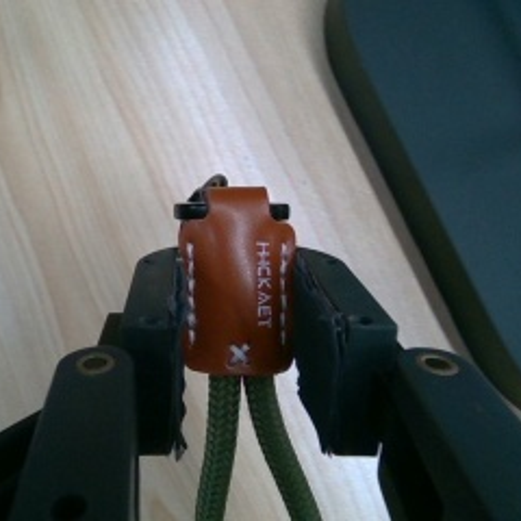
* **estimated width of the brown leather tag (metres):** 0.019
